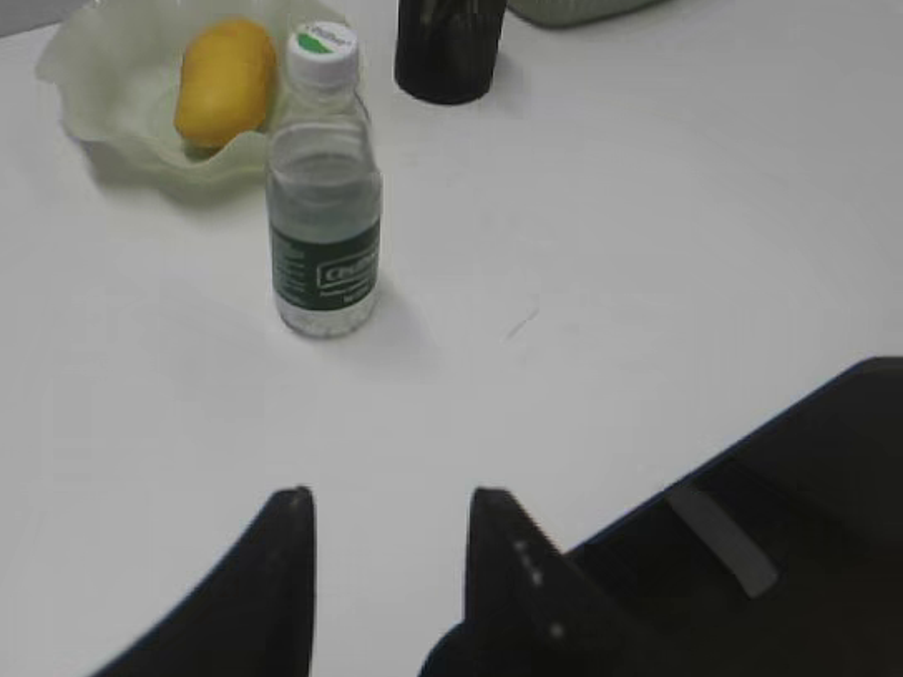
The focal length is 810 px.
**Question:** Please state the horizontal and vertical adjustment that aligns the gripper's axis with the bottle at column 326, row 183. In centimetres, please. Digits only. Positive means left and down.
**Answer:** 2.6, -0.2

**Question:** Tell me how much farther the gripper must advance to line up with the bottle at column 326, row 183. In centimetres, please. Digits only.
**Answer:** 28.4

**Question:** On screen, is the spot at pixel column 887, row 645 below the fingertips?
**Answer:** yes

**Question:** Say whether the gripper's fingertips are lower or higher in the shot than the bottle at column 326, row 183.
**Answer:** lower

